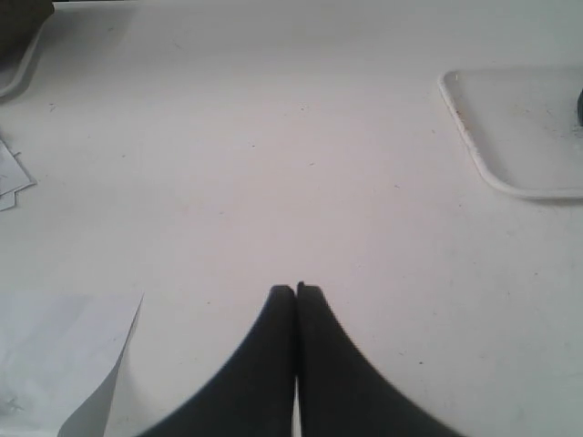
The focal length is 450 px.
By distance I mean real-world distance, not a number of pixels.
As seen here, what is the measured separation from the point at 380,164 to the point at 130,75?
299mm

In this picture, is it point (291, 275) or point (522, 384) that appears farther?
point (291, 275)

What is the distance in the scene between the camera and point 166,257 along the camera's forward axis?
305 mm

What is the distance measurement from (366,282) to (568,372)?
0.116 meters

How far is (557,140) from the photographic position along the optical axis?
387 millimetres

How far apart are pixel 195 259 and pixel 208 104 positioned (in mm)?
200

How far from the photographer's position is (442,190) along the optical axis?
347 mm

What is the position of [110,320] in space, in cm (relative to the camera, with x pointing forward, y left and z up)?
(27.1, 10.8, -7.3)

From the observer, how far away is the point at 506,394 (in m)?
0.232

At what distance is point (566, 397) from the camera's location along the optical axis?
0.231 metres

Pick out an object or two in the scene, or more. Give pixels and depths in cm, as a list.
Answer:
- bare bench (273, 137): 40.5 cm

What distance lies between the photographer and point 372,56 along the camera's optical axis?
1.674 ft

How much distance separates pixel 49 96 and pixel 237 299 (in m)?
0.331

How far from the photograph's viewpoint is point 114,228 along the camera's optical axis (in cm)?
32.6

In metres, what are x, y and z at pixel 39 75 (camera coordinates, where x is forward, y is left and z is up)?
(0.501, 0.277, 0.137)

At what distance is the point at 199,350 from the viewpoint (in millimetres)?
254

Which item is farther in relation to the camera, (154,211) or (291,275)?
(154,211)

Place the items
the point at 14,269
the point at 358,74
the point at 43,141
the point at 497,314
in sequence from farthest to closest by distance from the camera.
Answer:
the point at 358,74 > the point at 43,141 > the point at 14,269 > the point at 497,314
